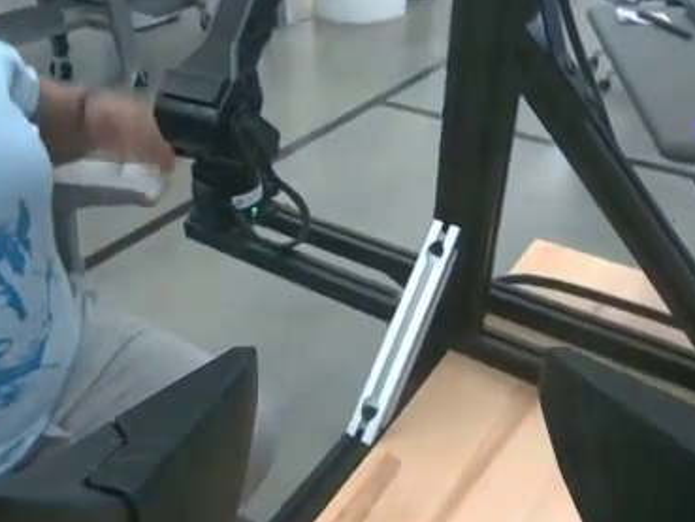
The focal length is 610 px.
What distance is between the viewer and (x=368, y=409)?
0.405m

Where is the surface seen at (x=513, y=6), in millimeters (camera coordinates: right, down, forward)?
(87, -133, 320)

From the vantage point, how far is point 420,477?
372 millimetres

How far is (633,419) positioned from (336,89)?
3.080 m

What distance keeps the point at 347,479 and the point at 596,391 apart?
30.8 centimetres

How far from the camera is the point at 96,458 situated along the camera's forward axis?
0.065 meters

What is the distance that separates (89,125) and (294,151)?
196.3 centimetres

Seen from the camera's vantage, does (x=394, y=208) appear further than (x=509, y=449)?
Yes

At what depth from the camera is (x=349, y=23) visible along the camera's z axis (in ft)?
13.362

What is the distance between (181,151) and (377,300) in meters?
0.213

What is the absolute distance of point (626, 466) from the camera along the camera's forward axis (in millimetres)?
80

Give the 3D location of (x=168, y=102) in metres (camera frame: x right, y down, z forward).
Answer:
(-0.148, -0.131, 0.505)

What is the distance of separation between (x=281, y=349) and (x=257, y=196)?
972mm

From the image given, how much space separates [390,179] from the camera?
2291 millimetres

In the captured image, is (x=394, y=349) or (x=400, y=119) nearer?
(x=394, y=349)

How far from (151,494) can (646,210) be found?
0.334 meters

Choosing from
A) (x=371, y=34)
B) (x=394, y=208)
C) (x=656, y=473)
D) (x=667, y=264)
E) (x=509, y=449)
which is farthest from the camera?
(x=371, y=34)

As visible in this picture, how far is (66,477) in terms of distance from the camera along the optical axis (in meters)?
0.061

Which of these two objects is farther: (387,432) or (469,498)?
(387,432)

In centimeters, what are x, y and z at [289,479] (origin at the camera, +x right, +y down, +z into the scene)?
(-3.7, 13.8, 38.5)

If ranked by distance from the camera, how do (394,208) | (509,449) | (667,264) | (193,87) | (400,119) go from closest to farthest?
(667,264) < (509,449) < (193,87) < (394,208) < (400,119)

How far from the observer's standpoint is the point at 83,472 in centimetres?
6.2

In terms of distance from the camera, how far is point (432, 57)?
3.457m
